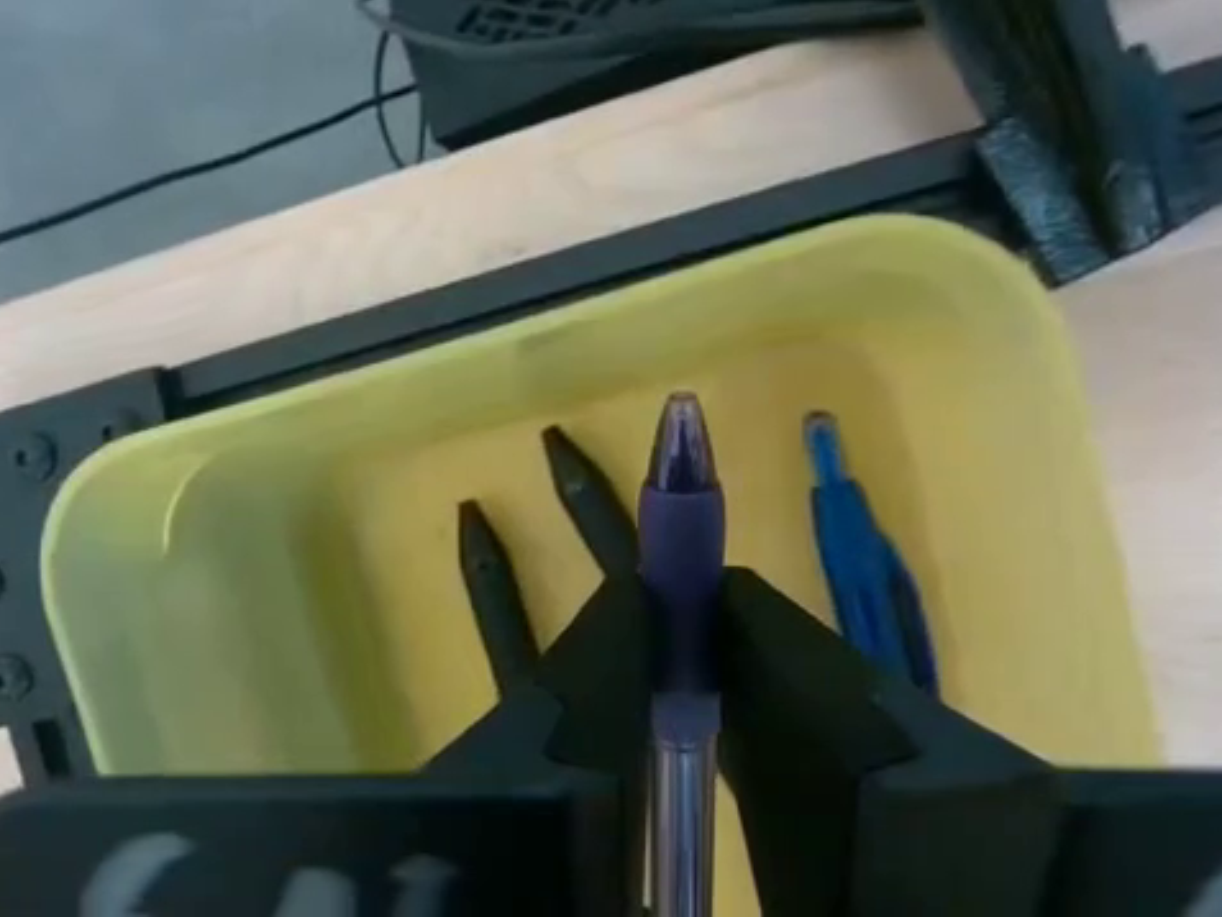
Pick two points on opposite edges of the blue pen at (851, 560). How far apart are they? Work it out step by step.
Physical span ≈ 1.3 cm
Endpoints: (823, 569), (893, 547)
Apparent span = sqrt((893 - 823)^2 + (569 - 547)^2) = 73 px
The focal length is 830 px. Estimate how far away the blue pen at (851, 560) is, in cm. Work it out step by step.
Distance from the camera = focal length * physical span / apparent span = 830 * 1.3 / 73 = 14.8 cm
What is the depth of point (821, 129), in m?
0.14
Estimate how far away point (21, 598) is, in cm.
15.8
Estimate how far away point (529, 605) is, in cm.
16.1
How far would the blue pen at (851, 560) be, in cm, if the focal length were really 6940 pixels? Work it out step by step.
Distance from the camera = focal length * physical span / apparent span = 6940 * 1.3 / 73 = 123.6 cm
